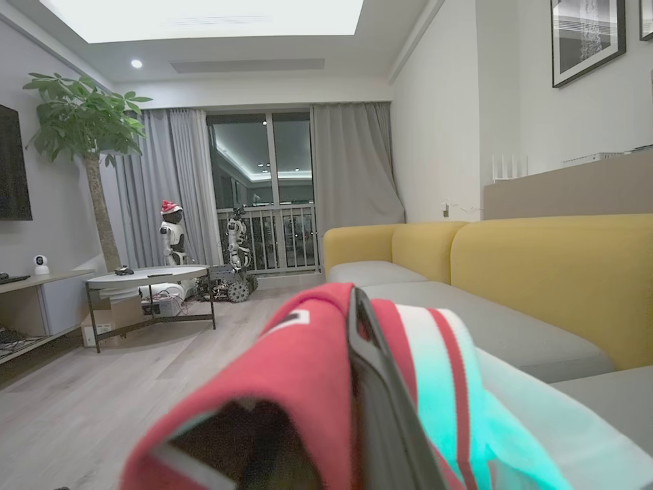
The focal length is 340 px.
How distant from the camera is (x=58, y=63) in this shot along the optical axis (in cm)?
279.2

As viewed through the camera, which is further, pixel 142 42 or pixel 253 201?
pixel 253 201

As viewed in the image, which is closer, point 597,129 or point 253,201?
point 597,129

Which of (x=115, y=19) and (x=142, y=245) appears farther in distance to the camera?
(x=142, y=245)

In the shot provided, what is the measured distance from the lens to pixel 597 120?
151.1cm

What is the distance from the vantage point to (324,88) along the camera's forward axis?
3.827 m

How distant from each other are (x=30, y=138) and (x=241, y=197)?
201.9 cm

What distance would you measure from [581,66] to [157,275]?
105.21 inches

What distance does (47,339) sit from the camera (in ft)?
6.515

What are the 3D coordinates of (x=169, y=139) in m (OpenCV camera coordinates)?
(-1.696, -1.134, 3.764)

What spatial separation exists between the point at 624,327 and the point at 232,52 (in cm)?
377.0

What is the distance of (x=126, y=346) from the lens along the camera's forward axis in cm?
229.9

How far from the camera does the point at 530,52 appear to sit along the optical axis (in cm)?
195.8

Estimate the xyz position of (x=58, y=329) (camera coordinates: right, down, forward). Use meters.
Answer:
(-1.583, 0.503, 2.067)

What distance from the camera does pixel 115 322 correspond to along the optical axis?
2.276m

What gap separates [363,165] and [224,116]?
1773mm

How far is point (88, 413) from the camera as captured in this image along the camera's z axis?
1.452 meters

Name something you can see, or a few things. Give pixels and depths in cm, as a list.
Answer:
- low table [145, 278]: 223.8 cm
